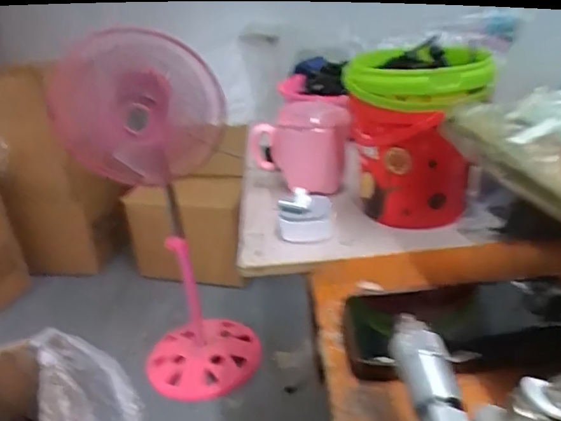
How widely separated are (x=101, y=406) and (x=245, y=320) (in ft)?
2.816

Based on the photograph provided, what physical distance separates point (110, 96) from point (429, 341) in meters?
0.921

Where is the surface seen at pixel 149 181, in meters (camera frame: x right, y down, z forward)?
(-0.275, -0.061, 1.062)

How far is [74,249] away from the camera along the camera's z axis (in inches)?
67.95

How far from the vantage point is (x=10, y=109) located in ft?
5.465

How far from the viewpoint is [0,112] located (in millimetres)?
1678

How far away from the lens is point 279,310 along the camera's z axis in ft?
5.187

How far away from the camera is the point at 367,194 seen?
0.517m

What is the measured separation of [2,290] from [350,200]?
1.598 metres

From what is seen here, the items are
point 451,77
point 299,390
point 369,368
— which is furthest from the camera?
point 299,390

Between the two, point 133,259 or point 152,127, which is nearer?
point 152,127

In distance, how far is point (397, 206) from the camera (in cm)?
48.6

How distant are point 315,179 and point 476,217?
0.219 metres

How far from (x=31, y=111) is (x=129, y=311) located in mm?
770

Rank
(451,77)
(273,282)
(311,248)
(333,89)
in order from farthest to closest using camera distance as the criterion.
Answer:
1. (273,282)
2. (333,89)
3. (311,248)
4. (451,77)

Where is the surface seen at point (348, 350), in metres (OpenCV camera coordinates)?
(0.046, 0.095, 0.344)

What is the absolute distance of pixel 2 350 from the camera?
0.792 m

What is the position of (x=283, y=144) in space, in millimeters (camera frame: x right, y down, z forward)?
(4, -78, 601)

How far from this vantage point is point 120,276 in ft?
6.197

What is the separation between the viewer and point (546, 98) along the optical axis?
0.301m

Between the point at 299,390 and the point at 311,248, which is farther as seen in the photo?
the point at 299,390

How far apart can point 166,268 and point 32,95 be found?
704mm

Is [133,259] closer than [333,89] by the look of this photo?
No
